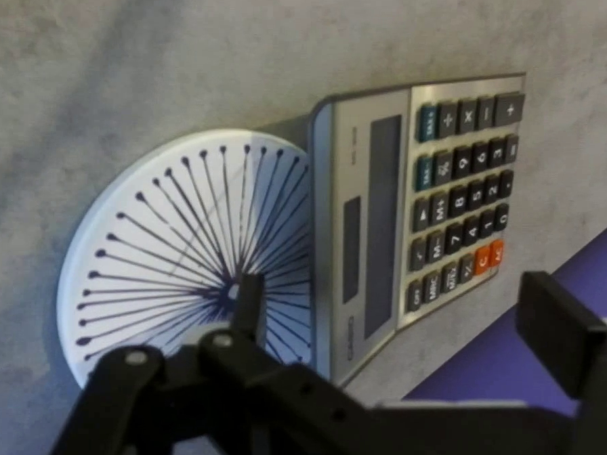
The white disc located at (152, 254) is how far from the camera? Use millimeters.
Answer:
141 millimeters
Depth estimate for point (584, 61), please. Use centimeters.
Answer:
28 centimeters
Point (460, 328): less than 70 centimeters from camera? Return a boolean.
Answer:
True
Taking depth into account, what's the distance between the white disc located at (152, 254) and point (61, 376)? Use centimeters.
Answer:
4 centimeters
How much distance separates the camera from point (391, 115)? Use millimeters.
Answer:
167 millimeters
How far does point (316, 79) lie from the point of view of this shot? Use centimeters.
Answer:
17 centimeters
